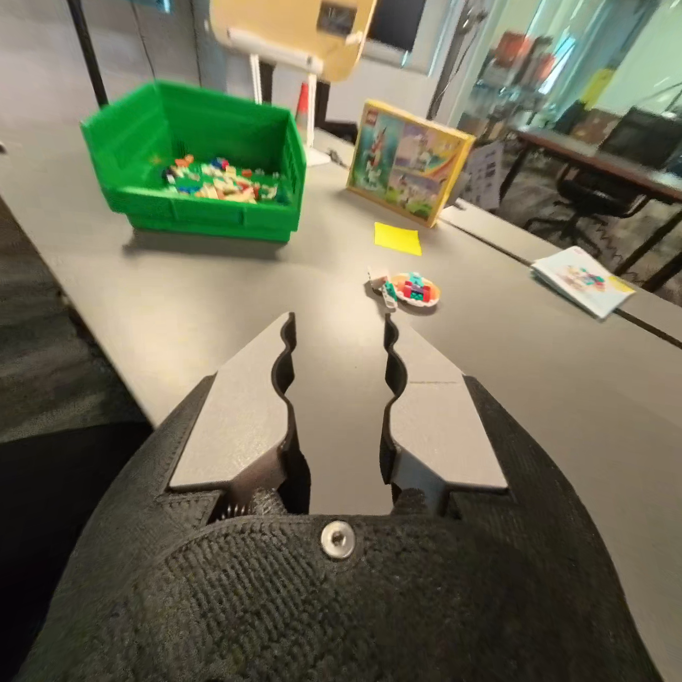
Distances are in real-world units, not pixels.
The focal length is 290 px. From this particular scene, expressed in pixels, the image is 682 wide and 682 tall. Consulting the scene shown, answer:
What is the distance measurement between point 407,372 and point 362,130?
568 millimetres

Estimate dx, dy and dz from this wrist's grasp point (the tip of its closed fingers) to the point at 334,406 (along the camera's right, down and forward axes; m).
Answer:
(-0.005, 0.068, 0.083)

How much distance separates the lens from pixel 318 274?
359mm

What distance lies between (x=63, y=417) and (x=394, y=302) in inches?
40.68

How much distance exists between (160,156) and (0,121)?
2.582 metres

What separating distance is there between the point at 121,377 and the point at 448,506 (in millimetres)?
244

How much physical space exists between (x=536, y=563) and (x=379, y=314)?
28.9 cm

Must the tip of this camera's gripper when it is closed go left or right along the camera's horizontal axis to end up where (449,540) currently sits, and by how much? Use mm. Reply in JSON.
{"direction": "right", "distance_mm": 19}

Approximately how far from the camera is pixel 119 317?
0.825 ft

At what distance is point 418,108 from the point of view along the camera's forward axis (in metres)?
4.388

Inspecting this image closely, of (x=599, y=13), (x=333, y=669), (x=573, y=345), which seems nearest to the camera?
(x=333, y=669)

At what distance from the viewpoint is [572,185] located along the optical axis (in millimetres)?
2282

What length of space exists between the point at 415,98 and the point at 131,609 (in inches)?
221.66

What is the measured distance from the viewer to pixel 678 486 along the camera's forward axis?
25.4cm

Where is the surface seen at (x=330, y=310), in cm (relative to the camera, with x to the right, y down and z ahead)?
(-1.2, -3.4, 31.7)

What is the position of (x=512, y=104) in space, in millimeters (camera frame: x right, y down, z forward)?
(2891, -3980, 4817)

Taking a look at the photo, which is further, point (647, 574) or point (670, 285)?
point (670, 285)

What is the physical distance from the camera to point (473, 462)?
6.7cm

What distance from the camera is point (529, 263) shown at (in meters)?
0.524

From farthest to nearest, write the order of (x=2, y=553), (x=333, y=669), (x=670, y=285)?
(x=670, y=285) > (x=2, y=553) > (x=333, y=669)

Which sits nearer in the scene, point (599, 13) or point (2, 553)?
point (2, 553)

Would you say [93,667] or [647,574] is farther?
[647,574]

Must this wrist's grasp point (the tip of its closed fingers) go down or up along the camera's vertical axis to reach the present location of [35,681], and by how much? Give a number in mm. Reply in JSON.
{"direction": "down", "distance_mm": 60}

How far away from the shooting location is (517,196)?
354.0 centimetres

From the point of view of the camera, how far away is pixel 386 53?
137.36 inches

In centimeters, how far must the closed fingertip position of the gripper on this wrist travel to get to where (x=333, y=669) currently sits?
12.9

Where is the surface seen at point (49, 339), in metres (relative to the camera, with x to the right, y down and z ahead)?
(-1.015, -0.006, 0.996)
